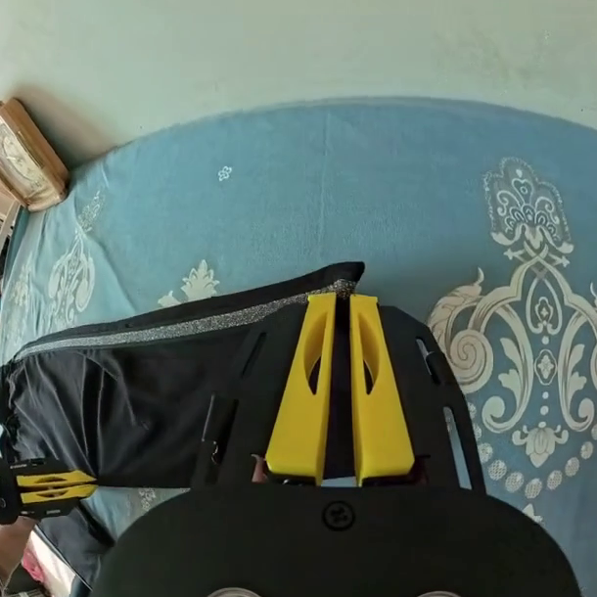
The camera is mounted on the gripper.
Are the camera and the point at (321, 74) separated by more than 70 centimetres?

Nope

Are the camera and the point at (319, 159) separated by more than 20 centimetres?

Yep

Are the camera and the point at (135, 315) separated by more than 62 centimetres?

Nope

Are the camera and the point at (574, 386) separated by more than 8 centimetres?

Yep

